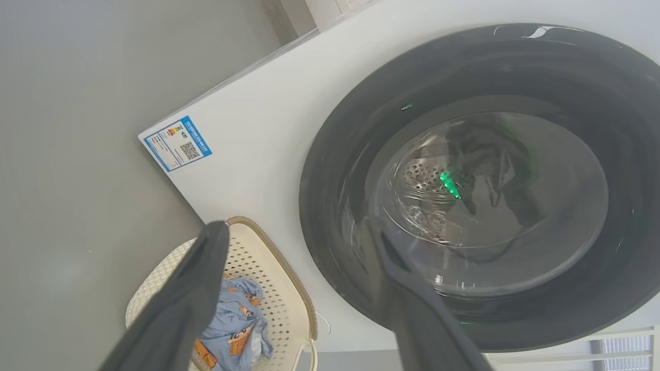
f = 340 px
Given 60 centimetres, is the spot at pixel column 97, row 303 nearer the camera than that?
Yes.
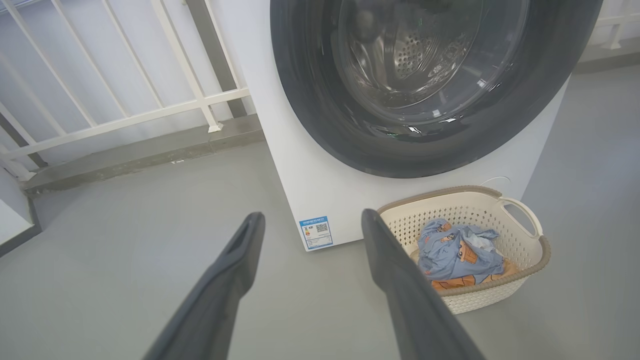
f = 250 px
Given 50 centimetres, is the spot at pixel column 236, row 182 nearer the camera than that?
No.
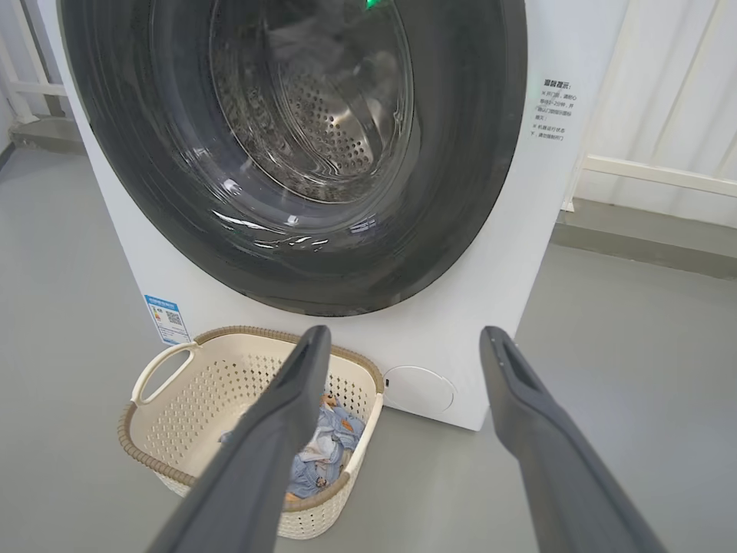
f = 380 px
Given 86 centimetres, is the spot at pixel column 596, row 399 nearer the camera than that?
Yes.
